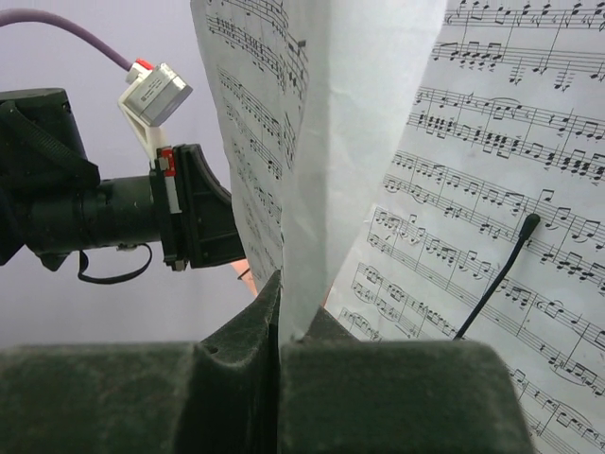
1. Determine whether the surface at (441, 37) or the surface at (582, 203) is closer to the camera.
the surface at (582, 203)
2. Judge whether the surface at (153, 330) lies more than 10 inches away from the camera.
yes
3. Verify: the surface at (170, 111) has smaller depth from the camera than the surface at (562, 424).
no
